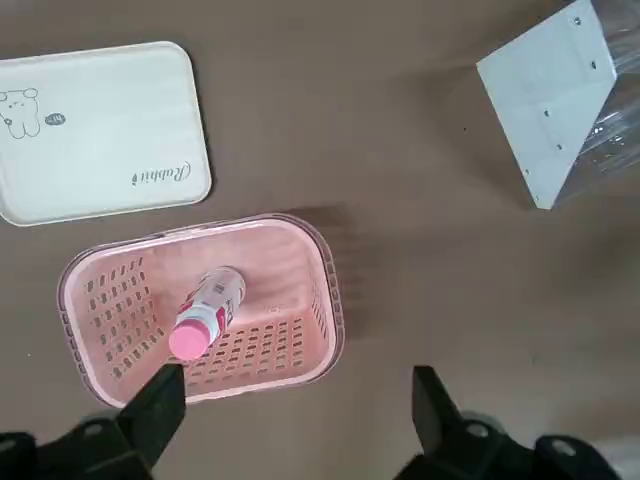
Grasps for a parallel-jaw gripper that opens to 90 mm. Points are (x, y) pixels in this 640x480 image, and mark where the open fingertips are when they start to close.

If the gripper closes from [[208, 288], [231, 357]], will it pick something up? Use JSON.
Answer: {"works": false, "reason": "slips"}

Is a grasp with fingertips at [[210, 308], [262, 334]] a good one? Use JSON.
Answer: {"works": false, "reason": "slips"}

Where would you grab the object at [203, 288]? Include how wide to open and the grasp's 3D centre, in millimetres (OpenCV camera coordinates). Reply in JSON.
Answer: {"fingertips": [[183, 292], [215, 361]], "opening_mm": 86, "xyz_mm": [-133, 90, 421]}

